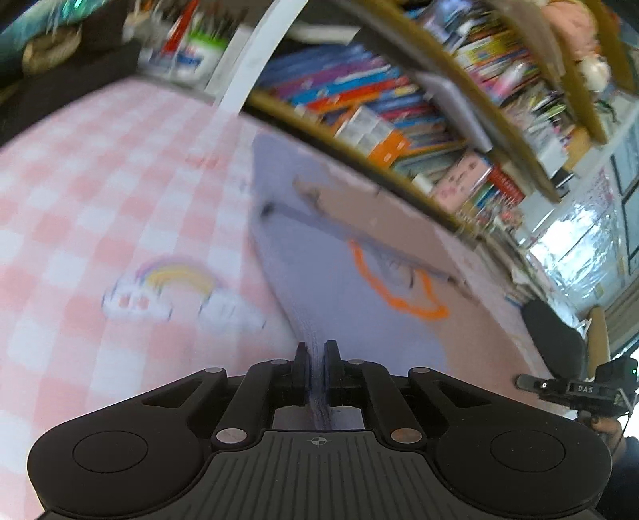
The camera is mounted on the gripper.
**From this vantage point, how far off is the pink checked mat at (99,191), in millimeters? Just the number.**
181

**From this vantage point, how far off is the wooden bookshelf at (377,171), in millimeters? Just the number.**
629

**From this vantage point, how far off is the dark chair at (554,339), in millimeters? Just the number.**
567

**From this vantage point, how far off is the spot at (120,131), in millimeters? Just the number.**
242

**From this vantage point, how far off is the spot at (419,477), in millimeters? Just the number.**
46

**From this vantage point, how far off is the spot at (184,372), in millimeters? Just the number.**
142

